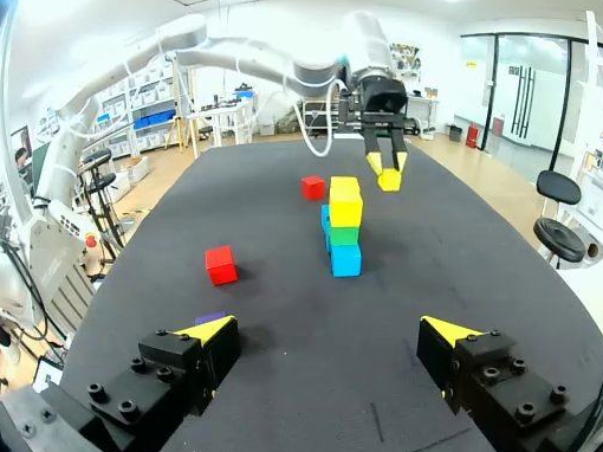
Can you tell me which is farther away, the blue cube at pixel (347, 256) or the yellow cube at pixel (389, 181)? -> The yellow cube is the more distant one.
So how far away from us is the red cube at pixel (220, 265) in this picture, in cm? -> Depth: 25 centimetres.
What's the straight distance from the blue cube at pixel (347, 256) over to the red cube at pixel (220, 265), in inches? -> Roughly 5 inches in a straight line.
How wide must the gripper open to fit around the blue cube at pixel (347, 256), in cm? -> About 3 centimetres across.
